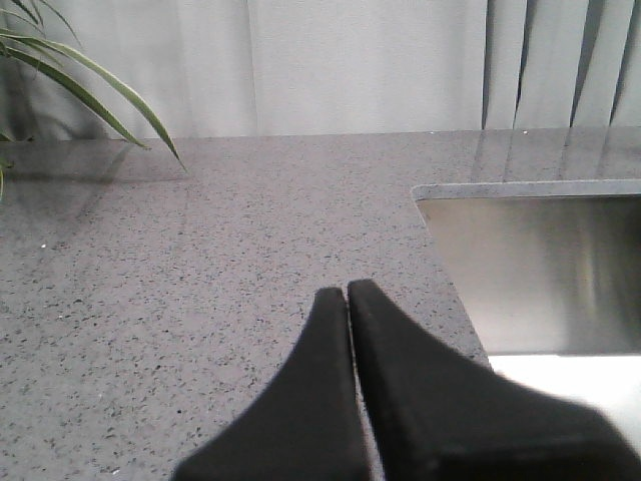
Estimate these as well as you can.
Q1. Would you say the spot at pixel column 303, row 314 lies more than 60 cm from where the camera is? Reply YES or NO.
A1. NO

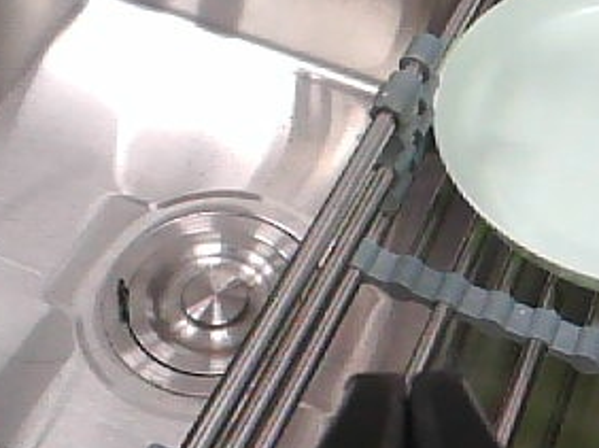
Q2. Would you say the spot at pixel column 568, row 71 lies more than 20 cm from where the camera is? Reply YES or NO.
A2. YES

